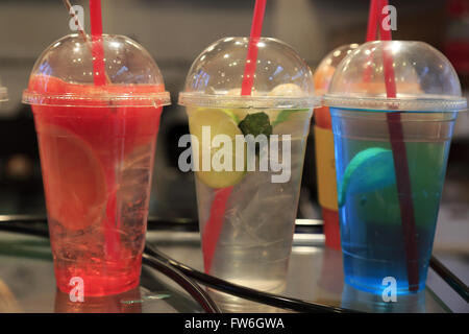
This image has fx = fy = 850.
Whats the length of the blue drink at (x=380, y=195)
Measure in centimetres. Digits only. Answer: 12.2
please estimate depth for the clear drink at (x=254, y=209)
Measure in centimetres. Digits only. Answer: 57.6
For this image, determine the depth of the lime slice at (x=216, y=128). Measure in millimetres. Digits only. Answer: 565
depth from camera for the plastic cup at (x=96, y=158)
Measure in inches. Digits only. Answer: 21.5
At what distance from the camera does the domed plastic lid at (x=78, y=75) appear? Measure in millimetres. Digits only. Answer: 549
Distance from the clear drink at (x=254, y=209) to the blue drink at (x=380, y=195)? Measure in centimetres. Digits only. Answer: 8.6
